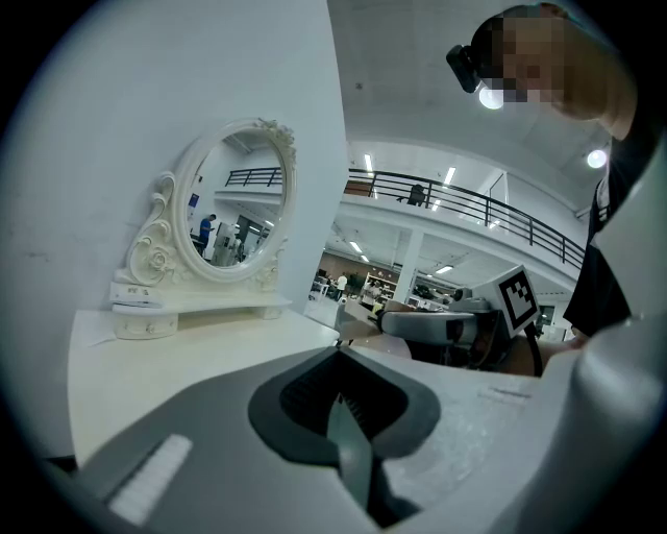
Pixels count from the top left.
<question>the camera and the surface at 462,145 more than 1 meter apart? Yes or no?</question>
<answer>yes</answer>
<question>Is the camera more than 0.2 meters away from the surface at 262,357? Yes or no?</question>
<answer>yes</answer>
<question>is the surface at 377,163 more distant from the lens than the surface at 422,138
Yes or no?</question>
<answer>yes</answer>
